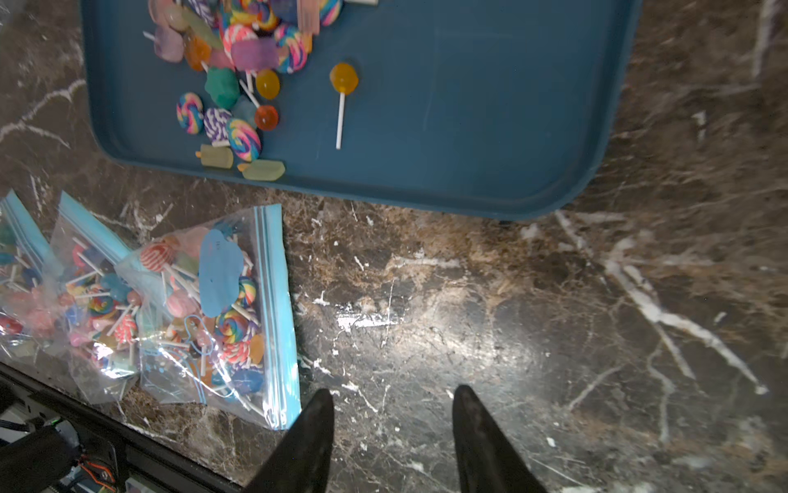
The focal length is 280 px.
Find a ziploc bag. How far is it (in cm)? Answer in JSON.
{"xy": [209, 274], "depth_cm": 20.6}
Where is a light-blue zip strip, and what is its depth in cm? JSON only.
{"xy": [88, 226], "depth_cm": 25.2}
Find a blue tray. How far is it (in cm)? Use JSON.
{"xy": [480, 110], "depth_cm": 14.1}
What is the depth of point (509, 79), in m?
0.14
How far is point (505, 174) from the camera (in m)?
0.14
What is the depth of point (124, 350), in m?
0.26
